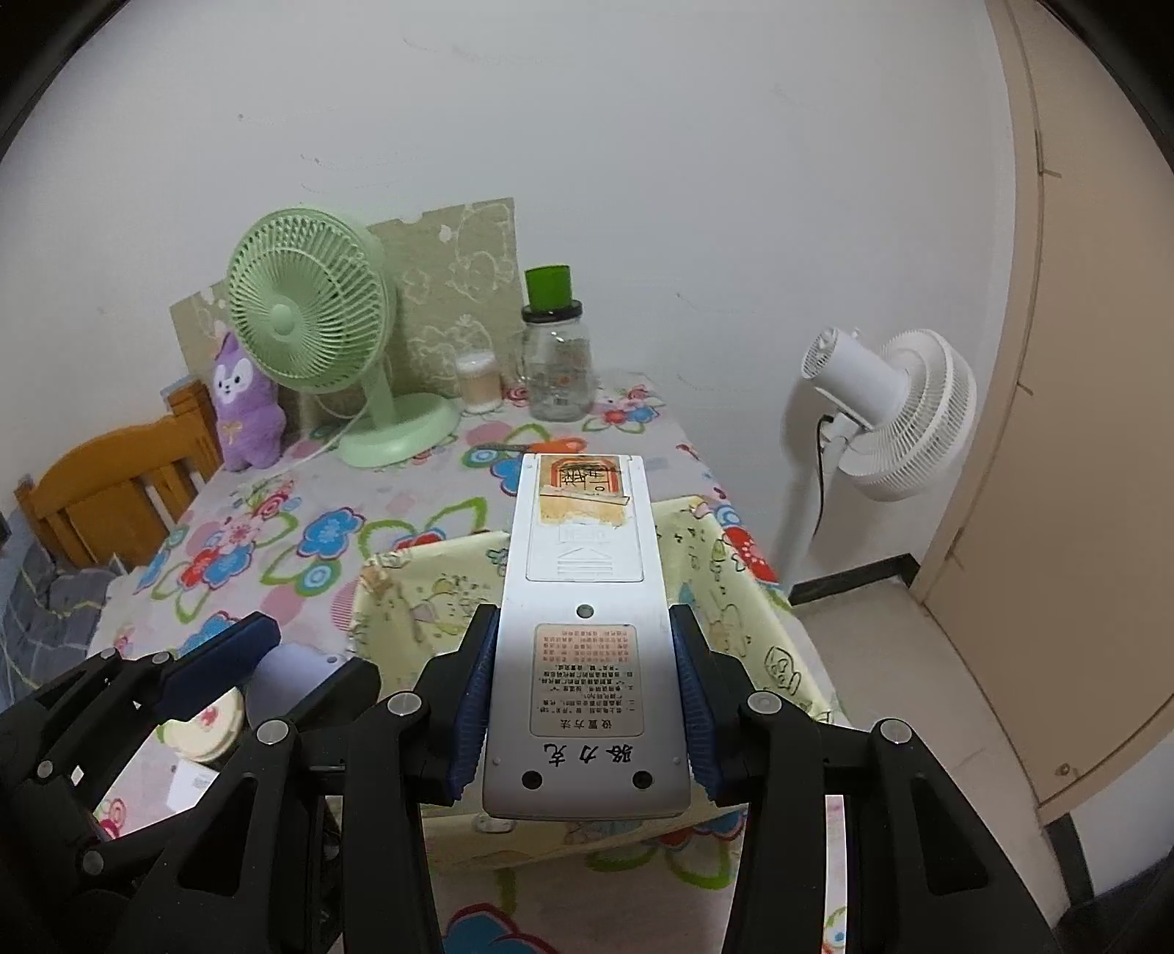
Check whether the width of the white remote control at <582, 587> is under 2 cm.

No

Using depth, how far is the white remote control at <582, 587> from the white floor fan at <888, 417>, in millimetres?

635 mm

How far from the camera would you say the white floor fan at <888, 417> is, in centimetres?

54.4 cm

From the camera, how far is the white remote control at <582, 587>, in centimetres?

11.7 cm

